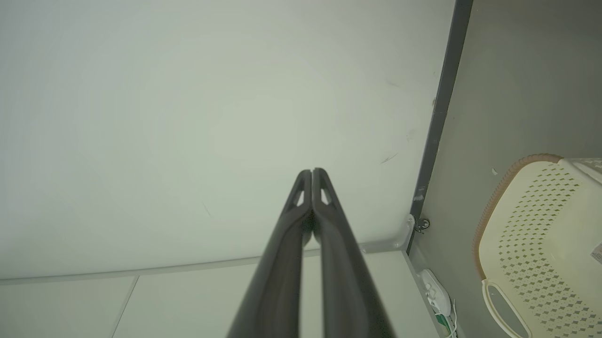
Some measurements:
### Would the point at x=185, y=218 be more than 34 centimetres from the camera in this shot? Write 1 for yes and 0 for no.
1

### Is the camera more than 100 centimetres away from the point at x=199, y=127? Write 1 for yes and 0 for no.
0

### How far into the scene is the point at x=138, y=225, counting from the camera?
83.9 centimetres

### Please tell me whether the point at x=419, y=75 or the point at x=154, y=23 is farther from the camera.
the point at x=419, y=75

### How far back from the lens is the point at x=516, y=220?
39.8 centimetres

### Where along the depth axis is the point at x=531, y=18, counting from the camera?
40.5 centimetres

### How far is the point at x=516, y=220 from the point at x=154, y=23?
80.9 centimetres

